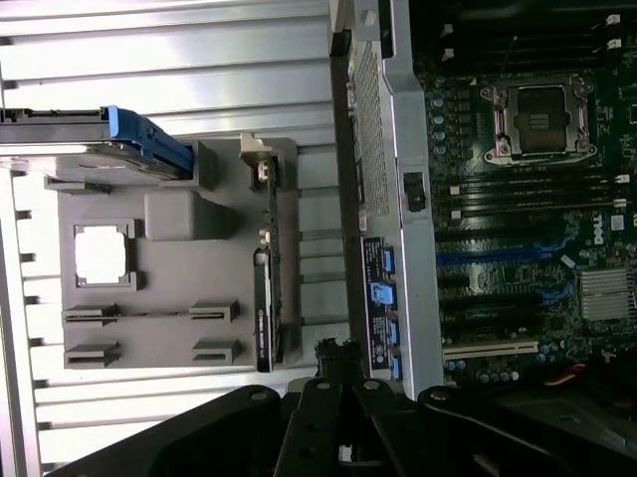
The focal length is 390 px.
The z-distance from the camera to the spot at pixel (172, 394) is 36.5 cm.
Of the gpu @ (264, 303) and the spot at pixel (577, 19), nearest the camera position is the gpu @ (264, 303).
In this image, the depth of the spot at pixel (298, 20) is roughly 35.4 cm.
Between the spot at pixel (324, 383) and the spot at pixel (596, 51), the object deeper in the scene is the spot at pixel (596, 51).
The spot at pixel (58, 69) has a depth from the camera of 35.6 cm.
